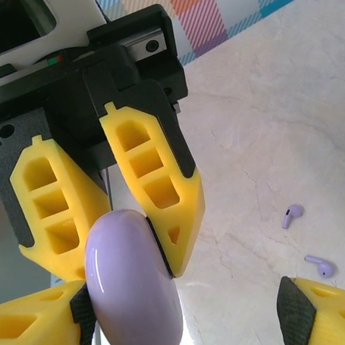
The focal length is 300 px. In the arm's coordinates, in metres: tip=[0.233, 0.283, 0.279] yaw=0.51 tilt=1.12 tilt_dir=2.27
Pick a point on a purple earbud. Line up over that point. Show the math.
Purple earbud: pixel (292, 216)
Going straight down, the gripper lands at: (186, 295)
Error right in the image ≈ 0.037 m
Error up in the image ≈ 0.156 m
Image right, in the arm's axes = (cos(yaw), sin(yaw)) = (cos(0.51), sin(0.51)) = (0.873, 0.488)
Image up, in the arm's axes = (-sin(yaw), cos(yaw)) = (-0.488, 0.873)
Move = error right · image right + error up · image up = 0.037 · (0.873, 0.488) + 0.156 · (-0.488, 0.873) = (-0.044, 0.154) m
Target = tip + move = (0.233, 0.283) + (-0.044, 0.154) = (0.189, 0.437) m
Distance to move = √((-0.044)² + 0.154²) = 0.160 m
Already lined up (within 0.02 m)? 0.160 ≥ 0.02, so no
